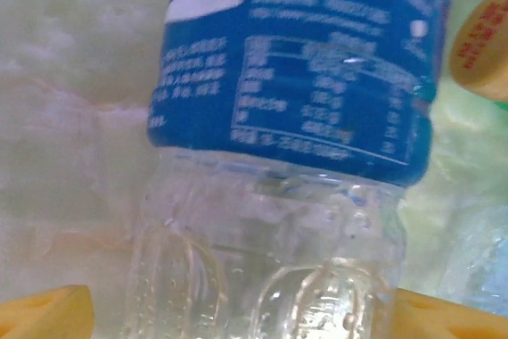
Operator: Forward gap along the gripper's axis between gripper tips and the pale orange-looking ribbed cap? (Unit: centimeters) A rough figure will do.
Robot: approximately 4 centimetres
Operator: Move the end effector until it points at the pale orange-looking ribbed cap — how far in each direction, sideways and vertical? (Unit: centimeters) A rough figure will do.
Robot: 7 centimetres right, 5 centimetres up
